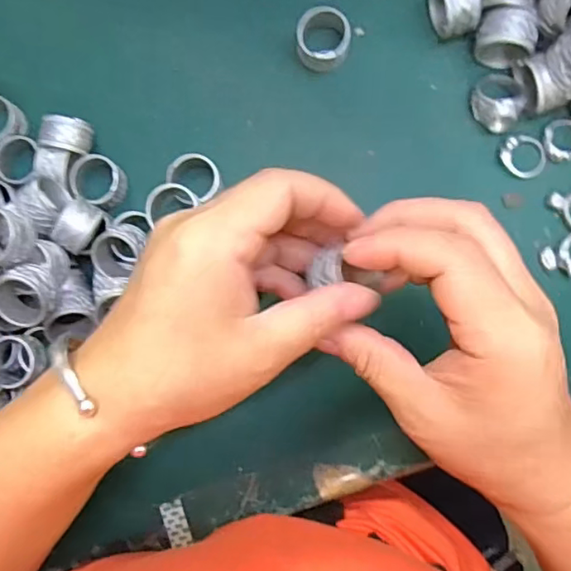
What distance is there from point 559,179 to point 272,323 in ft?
0.628

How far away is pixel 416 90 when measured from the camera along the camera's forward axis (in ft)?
1.038

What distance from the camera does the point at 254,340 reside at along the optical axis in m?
0.199

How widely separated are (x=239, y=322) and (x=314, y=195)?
5.6cm

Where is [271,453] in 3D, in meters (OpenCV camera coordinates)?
(-0.008, 0.094, 0.309)

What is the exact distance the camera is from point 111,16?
332mm

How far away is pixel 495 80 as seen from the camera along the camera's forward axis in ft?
1.033

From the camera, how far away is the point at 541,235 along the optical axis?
31.1 cm

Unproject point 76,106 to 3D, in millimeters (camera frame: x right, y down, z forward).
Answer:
(-124, -105, 328)

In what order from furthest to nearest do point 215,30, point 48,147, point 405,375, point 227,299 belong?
1. point 215,30
2. point 48,147
3. point 405,375
4. point 227,299

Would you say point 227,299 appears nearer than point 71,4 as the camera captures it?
Yes

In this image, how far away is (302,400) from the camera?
1.028 feet

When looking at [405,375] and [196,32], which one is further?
[196,32]

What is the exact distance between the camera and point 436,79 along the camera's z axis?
1.039ft

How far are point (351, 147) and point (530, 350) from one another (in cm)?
16.1

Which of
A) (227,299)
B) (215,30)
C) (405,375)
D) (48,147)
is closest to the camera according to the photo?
(227,299)

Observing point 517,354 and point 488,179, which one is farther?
point 488,179

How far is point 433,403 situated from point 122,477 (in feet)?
0.613

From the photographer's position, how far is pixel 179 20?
0.329 m

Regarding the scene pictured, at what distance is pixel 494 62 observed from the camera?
31.1cm

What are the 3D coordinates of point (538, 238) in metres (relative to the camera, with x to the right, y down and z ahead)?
(0.132, -0.024, 0.311)

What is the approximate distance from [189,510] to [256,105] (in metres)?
0.230

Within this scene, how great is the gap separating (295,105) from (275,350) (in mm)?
169
